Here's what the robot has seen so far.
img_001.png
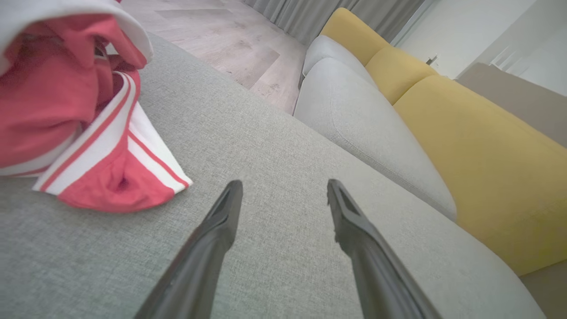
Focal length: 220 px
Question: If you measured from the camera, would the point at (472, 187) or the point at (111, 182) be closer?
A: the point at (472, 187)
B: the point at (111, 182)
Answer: B

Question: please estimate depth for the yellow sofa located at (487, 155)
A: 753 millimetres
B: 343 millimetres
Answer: A

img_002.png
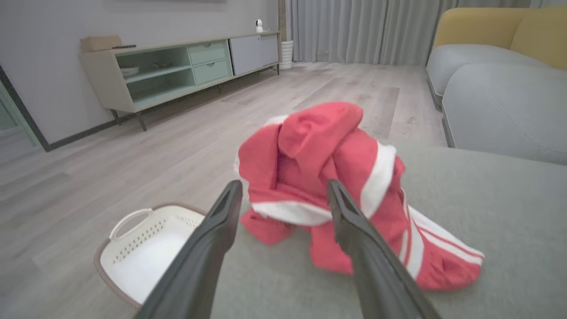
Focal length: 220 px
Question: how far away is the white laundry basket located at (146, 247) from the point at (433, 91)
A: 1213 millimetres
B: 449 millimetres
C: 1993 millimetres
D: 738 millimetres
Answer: C

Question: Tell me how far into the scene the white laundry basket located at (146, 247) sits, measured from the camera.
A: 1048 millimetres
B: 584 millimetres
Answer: B

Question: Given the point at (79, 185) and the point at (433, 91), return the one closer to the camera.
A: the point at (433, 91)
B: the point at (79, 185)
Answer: B

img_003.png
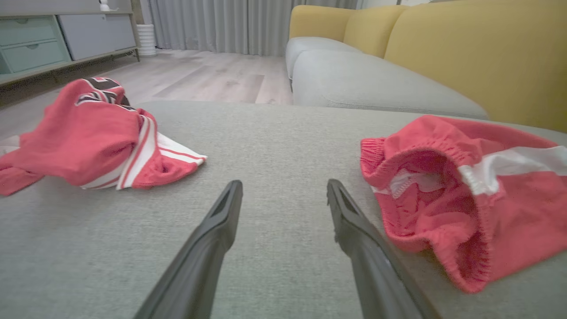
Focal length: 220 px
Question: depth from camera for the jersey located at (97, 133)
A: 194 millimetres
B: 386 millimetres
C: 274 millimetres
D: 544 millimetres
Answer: A

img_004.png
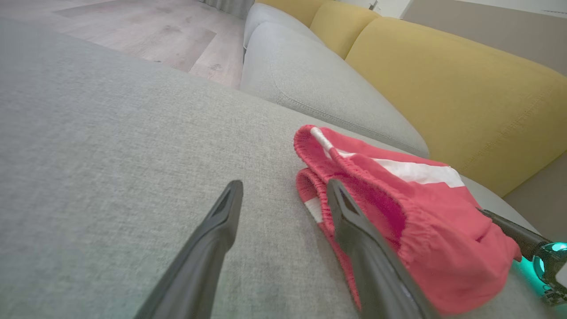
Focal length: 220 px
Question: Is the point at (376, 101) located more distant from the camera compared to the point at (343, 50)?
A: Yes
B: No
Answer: B

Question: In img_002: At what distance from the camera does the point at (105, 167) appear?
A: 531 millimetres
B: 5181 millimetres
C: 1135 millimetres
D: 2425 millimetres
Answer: C

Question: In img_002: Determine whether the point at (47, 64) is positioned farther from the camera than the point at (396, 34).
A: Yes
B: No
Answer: B

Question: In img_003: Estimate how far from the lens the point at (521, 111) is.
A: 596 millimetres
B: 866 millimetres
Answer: A

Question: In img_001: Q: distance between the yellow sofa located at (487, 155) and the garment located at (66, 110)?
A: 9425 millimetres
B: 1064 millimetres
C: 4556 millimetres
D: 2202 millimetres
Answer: B

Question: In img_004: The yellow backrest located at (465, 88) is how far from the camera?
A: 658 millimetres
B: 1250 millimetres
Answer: A

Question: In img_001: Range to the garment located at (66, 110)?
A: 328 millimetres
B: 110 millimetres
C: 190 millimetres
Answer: B

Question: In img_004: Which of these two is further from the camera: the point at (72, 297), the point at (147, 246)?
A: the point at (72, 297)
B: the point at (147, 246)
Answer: B

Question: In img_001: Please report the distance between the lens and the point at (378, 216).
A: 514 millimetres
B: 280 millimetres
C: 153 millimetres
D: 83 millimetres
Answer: B

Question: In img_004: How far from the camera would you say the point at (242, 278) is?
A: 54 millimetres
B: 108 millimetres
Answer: B

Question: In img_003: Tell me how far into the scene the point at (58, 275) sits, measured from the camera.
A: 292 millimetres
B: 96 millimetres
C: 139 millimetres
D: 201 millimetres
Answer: C

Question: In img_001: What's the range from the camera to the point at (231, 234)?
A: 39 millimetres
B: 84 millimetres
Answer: B

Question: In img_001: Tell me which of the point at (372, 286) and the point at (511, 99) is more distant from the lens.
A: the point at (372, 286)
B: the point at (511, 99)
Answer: B

